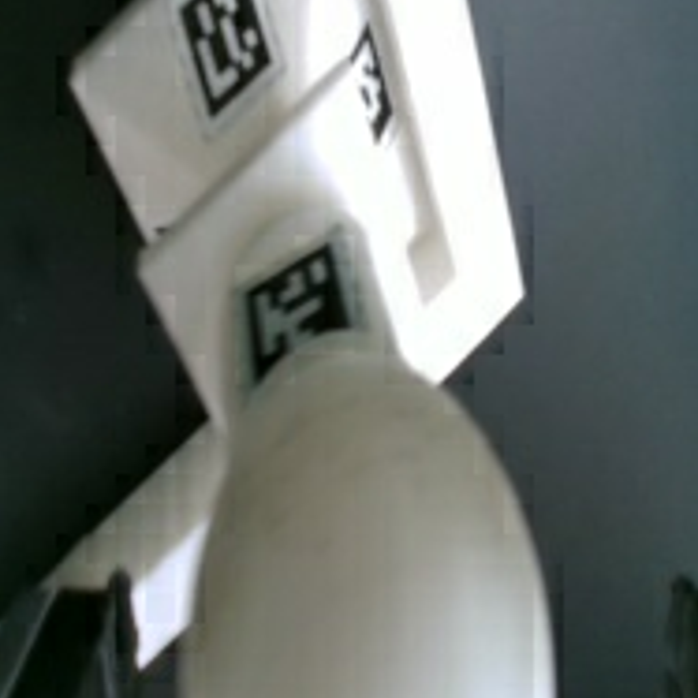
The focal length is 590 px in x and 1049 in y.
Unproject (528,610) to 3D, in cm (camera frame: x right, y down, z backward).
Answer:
(2.7, 2.2, -8.8)

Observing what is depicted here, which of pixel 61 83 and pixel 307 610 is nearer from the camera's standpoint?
pixel 307 610

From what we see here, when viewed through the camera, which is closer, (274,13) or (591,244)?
(274,13)

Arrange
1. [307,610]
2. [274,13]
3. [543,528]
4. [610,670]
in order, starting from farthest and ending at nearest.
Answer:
[610,670] → [543,528] → [274,13] → [307,610]

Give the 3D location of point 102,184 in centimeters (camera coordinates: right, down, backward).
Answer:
(-8.0, -3.0, -19.3)

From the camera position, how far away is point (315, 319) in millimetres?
118

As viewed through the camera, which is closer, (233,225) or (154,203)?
(233,225)

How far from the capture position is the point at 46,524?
23.0 cm

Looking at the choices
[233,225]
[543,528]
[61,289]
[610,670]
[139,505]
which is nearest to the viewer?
[233,225]

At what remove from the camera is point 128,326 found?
0.21 metres

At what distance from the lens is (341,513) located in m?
0.08

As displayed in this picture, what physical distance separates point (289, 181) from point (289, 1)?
4.6 cm

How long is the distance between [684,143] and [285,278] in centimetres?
19.7

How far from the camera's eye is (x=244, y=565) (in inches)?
3.30

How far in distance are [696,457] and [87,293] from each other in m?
0.30

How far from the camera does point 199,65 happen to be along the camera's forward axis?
0.17 metres

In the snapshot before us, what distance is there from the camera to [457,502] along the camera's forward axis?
0.08 metres

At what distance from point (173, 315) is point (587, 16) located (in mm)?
162

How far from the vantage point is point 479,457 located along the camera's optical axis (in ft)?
0.30

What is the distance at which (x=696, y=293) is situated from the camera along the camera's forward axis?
0.27 metres

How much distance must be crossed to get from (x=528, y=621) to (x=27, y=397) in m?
0.19

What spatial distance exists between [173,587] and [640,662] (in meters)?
0.29

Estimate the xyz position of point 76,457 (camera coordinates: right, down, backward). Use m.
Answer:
(-0.102, 0.023, -0.224)
